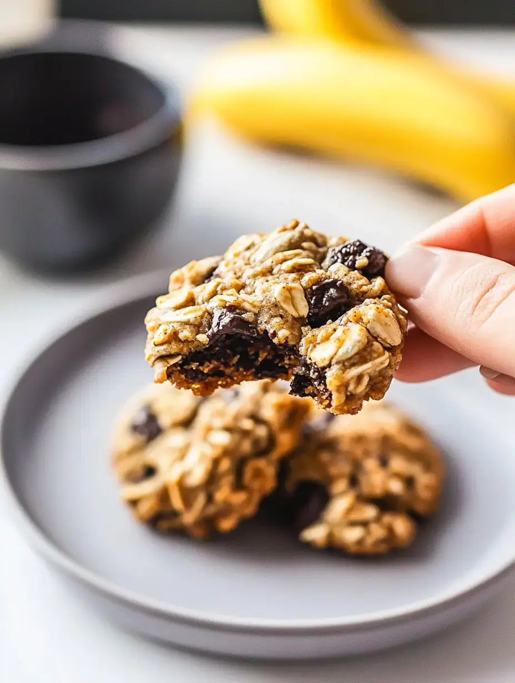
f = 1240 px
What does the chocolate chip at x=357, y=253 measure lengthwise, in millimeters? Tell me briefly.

Maybe 14 millimetres.

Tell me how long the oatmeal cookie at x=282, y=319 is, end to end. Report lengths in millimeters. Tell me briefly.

57 millimetres, roughly.

